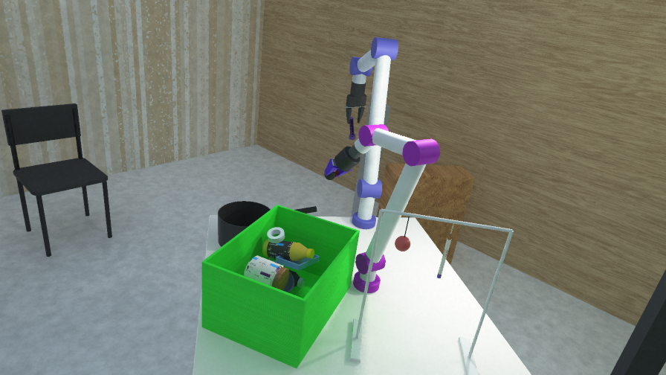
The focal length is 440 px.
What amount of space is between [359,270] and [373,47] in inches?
33.63

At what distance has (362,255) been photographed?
1427 mm

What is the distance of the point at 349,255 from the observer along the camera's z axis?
1.35 meters

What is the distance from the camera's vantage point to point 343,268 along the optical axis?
131.9 cm

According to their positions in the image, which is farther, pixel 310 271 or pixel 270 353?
pixel 310 271

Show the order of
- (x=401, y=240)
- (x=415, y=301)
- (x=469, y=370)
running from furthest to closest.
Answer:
(x=415, y=301)
(x=469, y=370)
(x=401, y=240)

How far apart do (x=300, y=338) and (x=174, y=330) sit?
152.0cm

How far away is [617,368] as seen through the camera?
195.0 centimetres

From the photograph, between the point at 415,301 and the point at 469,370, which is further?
the point at 415,301

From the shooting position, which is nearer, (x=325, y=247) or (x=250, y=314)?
(x=250, y=314)

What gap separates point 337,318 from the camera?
4.373 feet

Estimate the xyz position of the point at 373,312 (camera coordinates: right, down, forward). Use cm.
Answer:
(12.8, 39.2, 137.8)

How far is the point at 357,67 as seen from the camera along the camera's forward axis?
6.307 ft

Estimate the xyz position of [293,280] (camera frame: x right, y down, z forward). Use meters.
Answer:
(-0.120, 0.279, 1.319)

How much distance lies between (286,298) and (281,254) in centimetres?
31.0

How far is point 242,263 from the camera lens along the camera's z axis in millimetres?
1342

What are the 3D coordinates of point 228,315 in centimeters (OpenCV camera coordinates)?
(-27.9, 34.1, 116.9)

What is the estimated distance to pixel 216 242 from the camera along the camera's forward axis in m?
1.63

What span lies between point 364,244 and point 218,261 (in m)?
0.70

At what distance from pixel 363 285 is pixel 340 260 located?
0.775 ft

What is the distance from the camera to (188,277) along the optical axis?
2766mm

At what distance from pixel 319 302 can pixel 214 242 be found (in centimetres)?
61.2

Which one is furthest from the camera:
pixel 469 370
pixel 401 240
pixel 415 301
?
pixel 415 301
